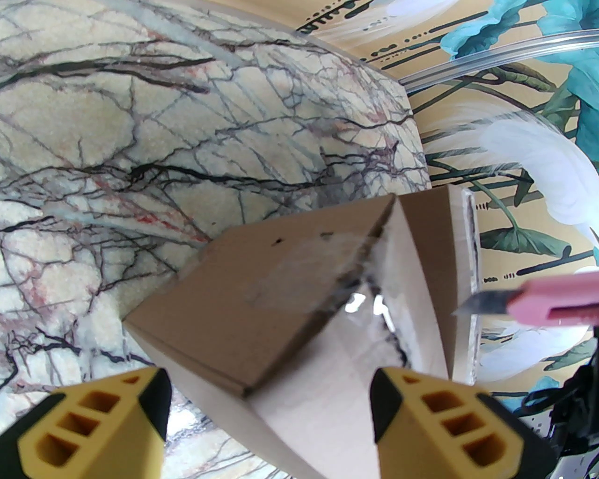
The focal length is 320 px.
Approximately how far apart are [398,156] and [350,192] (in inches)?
8.46

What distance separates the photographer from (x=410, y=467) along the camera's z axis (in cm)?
5.5

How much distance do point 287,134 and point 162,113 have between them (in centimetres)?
15.6

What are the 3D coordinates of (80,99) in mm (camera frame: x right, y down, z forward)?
(-157, -107, 201)

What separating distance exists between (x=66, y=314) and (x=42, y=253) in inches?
1.85

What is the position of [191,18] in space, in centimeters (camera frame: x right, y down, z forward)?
(-9.0, -23.8, 28.1)

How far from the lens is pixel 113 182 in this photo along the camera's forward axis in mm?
219

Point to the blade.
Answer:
(486, 303)

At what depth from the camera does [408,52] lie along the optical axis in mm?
543

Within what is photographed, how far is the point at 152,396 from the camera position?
3.01 inches

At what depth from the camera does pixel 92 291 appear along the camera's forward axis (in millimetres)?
199

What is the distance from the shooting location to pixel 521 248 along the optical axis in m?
0.57

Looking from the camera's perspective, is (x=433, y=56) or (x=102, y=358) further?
(x=433, y=56)

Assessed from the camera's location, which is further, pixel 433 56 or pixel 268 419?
pixel 433 56

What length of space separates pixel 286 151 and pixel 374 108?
0.931ft

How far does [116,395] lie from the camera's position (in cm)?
6.7

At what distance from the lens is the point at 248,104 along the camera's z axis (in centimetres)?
32.2
